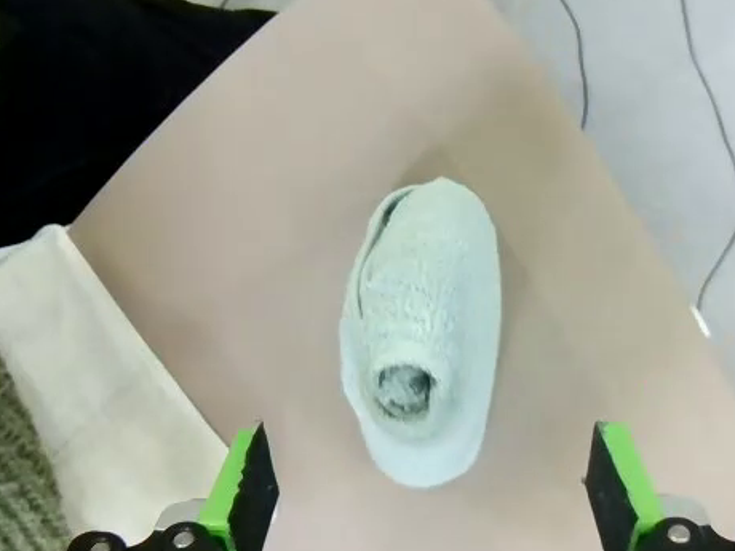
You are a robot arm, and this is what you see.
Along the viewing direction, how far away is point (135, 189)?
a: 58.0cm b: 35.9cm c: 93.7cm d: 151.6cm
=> b
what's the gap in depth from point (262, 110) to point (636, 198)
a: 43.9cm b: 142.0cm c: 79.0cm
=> c
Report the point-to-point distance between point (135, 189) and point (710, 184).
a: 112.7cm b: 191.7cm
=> a
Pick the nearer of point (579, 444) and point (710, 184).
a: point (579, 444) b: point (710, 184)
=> a
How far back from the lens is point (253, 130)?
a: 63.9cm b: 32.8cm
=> b
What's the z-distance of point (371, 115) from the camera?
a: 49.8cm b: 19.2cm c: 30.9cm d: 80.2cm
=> c
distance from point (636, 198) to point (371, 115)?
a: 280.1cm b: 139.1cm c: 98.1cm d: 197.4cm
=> c
